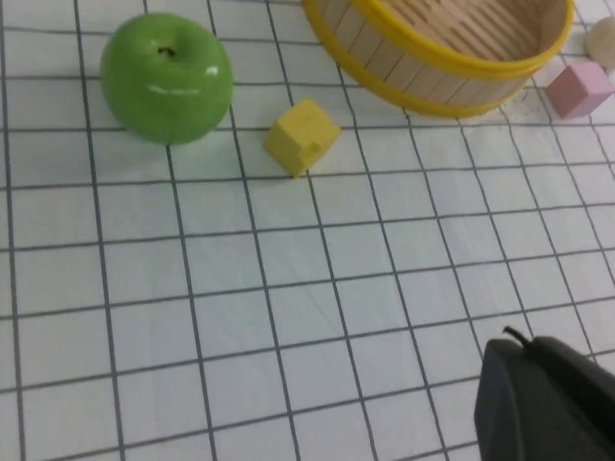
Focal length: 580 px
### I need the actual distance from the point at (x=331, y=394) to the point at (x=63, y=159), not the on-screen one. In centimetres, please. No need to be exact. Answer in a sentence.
The actual distance between the point at (x=331, y=394) and the point at (x=63, y=159) is close to 23 centimetres.

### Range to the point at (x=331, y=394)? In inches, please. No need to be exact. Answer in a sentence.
In camera coordinates, the point at (x=331, y=394) has a depth of 14 inches.

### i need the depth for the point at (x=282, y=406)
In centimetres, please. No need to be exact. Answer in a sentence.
From the lens, the point at (x=282, y=406) is about 35 centimetres away.

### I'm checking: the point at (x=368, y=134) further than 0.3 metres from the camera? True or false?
True.

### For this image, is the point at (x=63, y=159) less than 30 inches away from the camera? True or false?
True.

